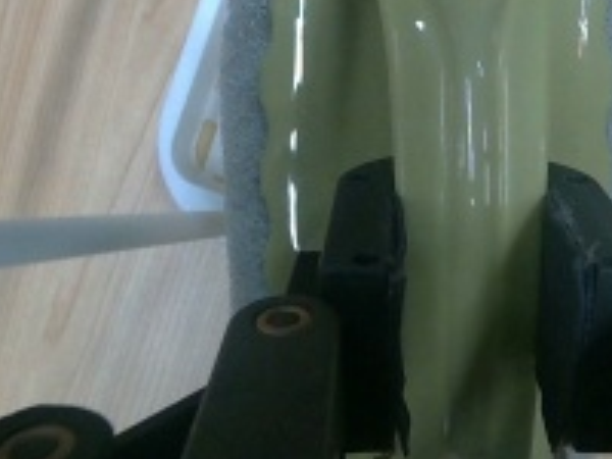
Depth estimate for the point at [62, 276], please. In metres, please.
roughly 0.249 m
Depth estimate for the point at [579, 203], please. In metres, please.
roughly 0.088 m
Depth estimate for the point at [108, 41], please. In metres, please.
roughly 0.236 m
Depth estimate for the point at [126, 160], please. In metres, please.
roughly 0.238 m
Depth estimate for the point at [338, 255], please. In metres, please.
roughly 0.080 m
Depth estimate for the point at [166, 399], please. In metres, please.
roughly 0.242 m
